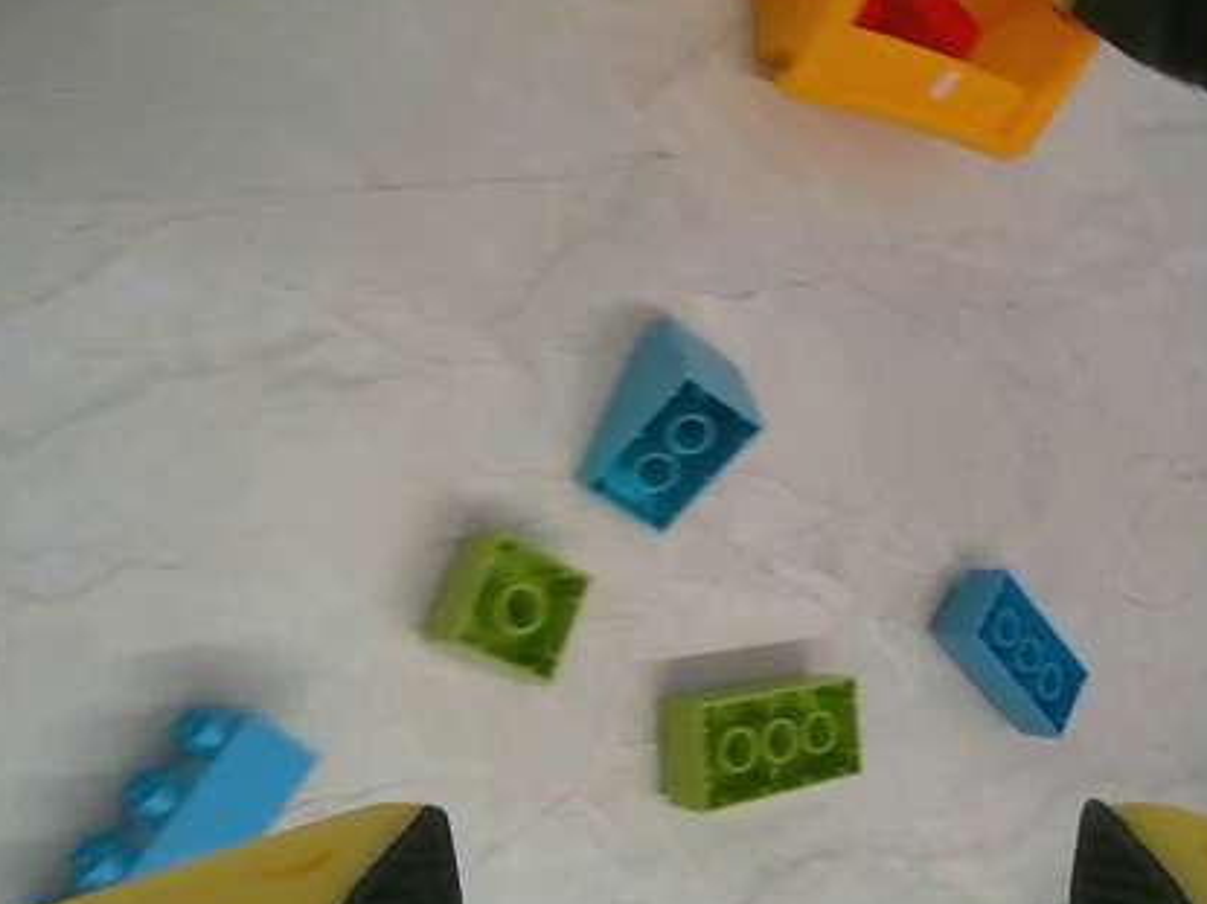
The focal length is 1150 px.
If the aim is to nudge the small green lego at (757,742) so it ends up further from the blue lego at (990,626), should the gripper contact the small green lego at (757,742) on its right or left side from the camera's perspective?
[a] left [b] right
b

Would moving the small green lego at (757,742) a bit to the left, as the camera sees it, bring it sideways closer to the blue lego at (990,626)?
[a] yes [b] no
b

